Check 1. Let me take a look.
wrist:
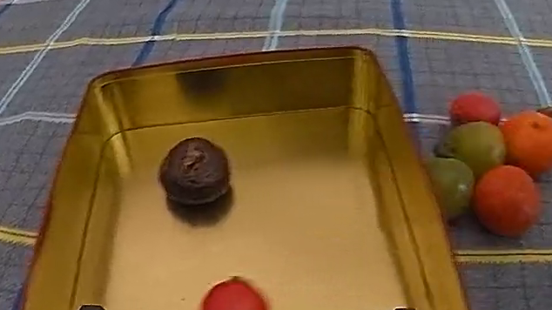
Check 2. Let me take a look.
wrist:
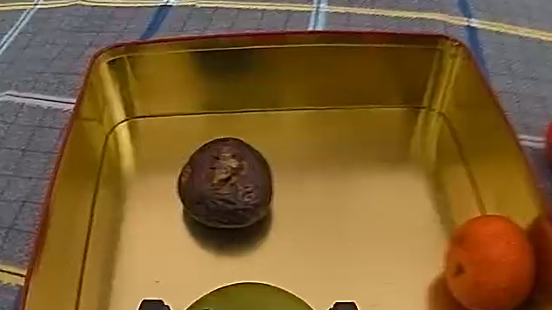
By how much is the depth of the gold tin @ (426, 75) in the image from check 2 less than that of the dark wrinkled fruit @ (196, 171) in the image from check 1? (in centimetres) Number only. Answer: 4.1
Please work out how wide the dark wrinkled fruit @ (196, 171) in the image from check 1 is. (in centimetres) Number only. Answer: 4.0
